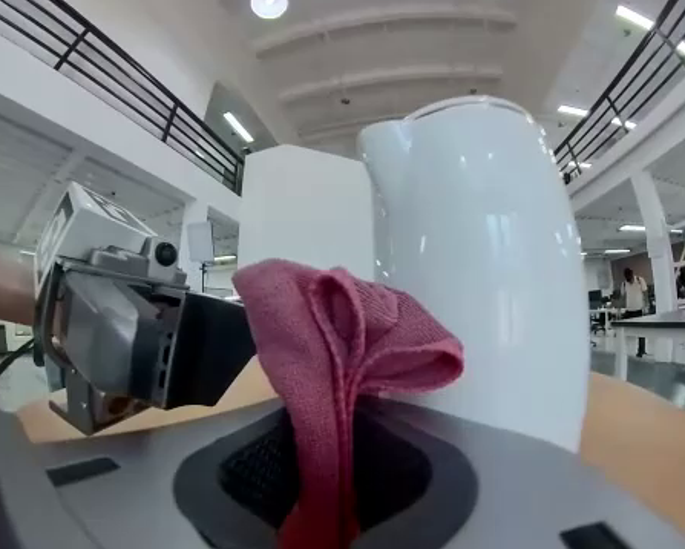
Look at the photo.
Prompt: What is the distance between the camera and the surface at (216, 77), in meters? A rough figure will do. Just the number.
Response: 3.03

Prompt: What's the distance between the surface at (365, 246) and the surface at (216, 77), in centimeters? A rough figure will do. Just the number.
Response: 394

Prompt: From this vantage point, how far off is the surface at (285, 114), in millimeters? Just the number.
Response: 5277

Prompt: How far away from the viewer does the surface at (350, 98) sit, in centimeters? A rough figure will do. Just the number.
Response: 513

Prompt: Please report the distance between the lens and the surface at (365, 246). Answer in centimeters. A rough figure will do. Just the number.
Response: 305

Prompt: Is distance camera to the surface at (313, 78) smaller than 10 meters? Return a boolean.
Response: True

